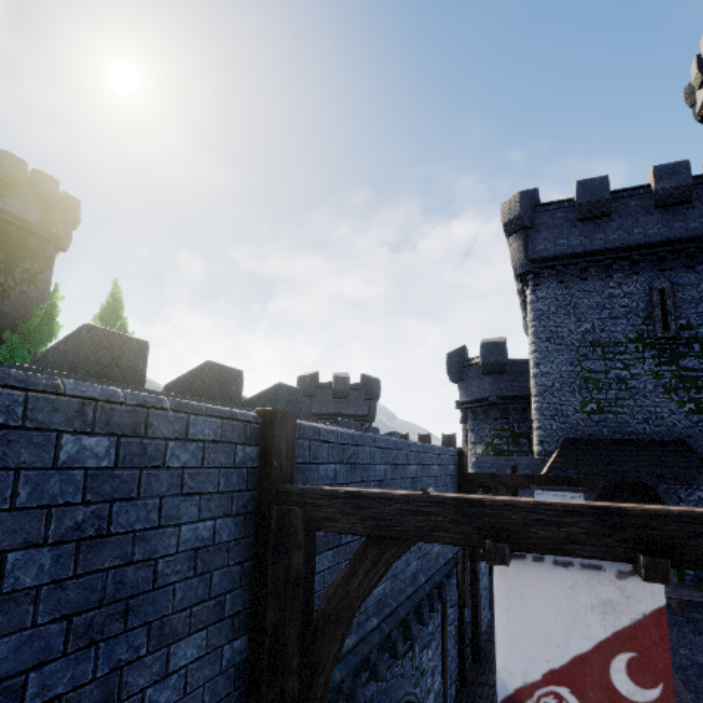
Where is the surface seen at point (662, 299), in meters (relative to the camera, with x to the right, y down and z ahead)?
(13.39, -2.19, 21.24)

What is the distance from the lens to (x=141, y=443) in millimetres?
2842

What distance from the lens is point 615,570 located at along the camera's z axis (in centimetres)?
334

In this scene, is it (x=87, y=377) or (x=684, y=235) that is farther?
(x=684, y=235)

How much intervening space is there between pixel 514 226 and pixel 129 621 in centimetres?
2445

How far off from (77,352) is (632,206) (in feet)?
77.0

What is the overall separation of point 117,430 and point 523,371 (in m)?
26.6

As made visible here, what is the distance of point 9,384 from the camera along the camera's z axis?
2.15 metres

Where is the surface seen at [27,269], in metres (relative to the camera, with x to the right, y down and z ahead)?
(-21.34, -5.32, 30.32)

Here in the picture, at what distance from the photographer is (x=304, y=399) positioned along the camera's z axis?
38.8 meters

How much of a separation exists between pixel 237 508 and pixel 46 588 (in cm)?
158

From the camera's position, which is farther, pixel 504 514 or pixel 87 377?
pixel 87 377

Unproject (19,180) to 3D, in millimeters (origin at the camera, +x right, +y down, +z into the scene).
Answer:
(-21003, -10713, 29417)

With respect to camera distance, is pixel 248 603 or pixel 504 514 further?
pixel 248 603

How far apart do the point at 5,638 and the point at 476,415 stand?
93.8 ft

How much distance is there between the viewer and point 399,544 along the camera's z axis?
3.44m

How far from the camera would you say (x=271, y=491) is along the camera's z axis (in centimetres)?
391

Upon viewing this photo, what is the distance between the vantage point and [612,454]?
20249mm

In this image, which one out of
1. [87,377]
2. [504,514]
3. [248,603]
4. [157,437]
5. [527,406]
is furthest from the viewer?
[527,406]

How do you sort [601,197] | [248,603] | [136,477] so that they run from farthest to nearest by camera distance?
[601,197]
[248,603]
[136,477]

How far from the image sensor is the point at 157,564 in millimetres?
2881

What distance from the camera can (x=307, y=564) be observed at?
3737 mm

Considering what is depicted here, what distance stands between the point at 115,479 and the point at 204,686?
1.74 m
